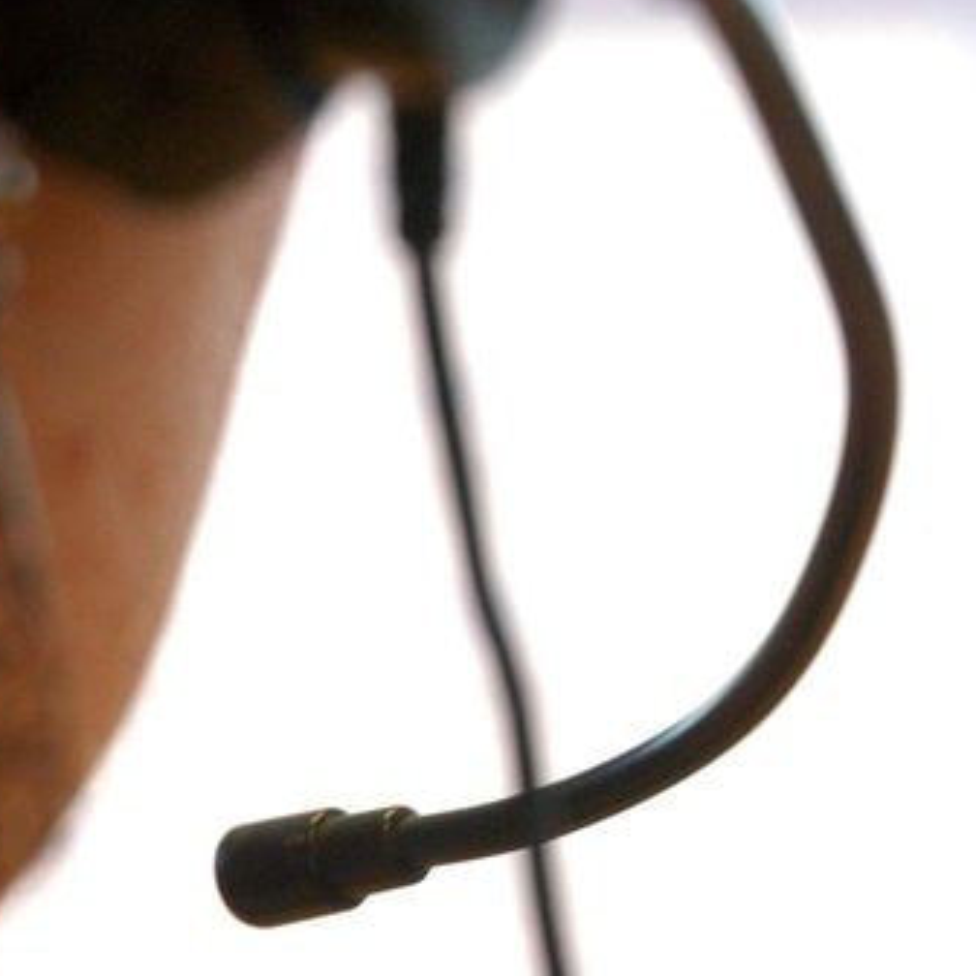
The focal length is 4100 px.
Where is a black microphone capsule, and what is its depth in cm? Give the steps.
Location: (312, 864)
Opposite edges: (216, 884), (405, 846)
Size in the image = √((405 - 216)² + (884 - 846)²) = 193 px
True size ≈ 2.0 cm
Distance = focal length × true size / size in the image = 4100 × 2.0 / 193 = 42.5 cm
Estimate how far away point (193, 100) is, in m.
0.379
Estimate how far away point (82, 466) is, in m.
0.430
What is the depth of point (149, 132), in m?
0.380
